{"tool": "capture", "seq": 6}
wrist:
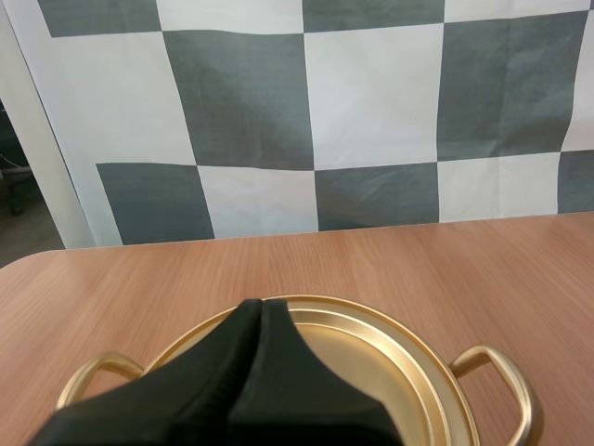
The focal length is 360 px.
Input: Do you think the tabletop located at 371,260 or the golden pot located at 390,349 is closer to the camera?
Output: the golden pot
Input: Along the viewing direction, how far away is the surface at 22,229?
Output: about 86.6 in
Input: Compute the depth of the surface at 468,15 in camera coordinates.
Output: about 15.6 in
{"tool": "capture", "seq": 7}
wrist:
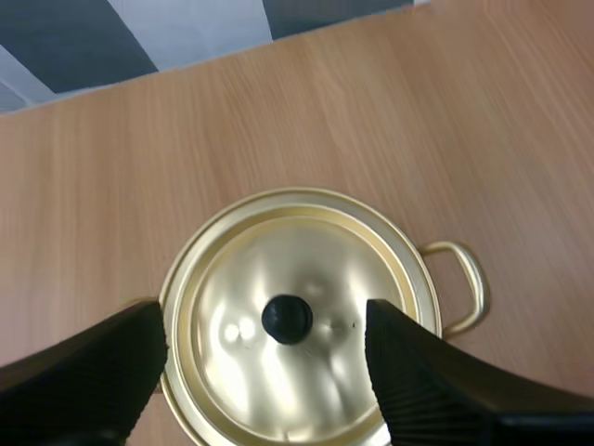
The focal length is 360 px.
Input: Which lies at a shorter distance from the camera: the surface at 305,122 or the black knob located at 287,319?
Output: the black knob located at 287,319
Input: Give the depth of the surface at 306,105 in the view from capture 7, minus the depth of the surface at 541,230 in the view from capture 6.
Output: -3.2 in
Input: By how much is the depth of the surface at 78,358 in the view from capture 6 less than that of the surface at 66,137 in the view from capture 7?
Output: 2.7 in
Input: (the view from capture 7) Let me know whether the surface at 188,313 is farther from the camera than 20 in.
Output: no
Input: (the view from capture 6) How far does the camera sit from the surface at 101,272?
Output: about 16.2 in
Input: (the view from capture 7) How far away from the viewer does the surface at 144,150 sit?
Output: about 13.9 in
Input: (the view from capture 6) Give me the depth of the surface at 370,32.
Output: about 15.8 in
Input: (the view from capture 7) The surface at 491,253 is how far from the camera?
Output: about 11.1 in
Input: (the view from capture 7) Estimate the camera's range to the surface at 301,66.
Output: about 14.4 in
